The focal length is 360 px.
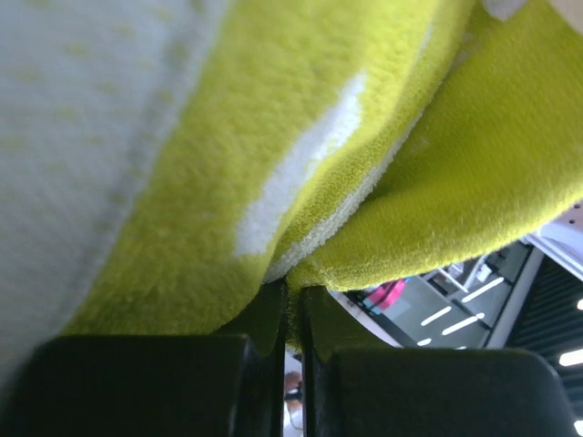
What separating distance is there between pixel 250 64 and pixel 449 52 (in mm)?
57

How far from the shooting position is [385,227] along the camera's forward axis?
9.9 cm

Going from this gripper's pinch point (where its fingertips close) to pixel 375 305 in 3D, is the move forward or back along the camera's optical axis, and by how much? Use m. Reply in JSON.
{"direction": "forward", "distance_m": 4.586}

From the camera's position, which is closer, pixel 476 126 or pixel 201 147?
pixel 201 147

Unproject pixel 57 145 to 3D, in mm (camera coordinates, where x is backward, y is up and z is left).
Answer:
(-45, 10, 31)

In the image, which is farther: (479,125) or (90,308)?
(479,125)

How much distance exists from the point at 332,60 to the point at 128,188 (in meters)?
0.042

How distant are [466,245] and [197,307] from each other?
0.228 feet

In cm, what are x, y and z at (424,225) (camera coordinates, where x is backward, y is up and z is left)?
(-9.4, -0.1, -3.3)

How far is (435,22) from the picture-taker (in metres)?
0.077

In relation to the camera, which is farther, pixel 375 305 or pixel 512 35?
pixel 375 305

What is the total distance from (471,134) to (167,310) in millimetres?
83

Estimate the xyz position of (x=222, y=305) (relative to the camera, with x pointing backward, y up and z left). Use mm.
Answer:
(-85, -20, 18)

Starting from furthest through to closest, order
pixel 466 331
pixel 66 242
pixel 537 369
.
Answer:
1. pixel 466 331
2. pixel 66 242
3. pixel 537 369

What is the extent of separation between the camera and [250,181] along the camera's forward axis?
71mm

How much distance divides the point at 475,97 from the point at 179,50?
0.236 feet

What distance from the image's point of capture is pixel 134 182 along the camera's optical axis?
0.056 meters

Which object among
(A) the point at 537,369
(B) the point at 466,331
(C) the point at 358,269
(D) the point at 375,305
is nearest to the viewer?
(A) the point at 537,369

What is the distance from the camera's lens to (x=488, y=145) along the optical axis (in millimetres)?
86

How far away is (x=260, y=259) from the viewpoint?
8.7 centimetres

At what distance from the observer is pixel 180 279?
72mm

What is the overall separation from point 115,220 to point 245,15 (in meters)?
0.038

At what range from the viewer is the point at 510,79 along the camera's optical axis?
0.268 feet

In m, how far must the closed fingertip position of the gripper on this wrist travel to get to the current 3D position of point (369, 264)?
0.052

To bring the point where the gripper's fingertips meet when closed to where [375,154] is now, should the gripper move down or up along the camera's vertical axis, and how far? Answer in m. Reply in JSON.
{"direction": "up", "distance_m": 0.038}

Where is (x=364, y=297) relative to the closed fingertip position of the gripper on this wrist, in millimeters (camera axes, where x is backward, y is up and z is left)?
(-4666, -1011, -911)

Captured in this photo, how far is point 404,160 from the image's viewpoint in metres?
0.101
